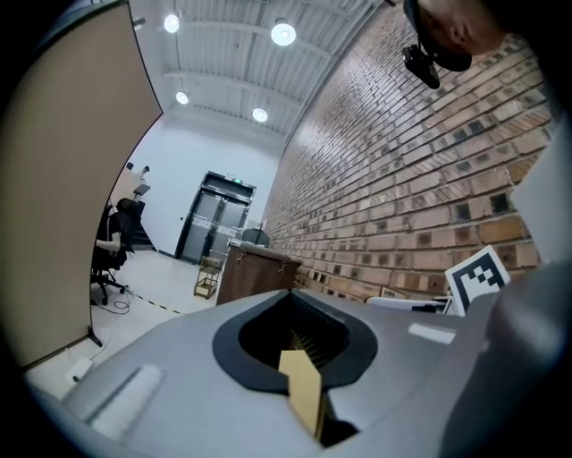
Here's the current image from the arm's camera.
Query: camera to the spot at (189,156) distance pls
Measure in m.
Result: 4.069
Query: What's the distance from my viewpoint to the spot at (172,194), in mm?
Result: 3795
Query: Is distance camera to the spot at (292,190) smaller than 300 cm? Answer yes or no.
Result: Yes.
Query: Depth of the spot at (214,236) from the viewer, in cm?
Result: 426.1
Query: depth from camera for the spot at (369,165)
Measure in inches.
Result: 22.9
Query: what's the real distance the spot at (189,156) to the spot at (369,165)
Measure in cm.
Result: 582.4
